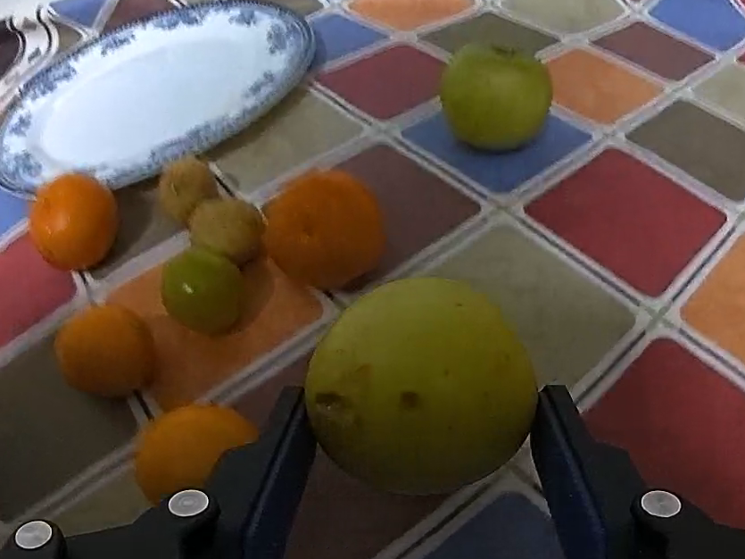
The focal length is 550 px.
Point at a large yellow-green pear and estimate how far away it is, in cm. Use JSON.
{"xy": [418, 380], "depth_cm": 9.3}
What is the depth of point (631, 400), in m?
0.159
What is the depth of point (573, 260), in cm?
20.0
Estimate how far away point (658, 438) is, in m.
0.150
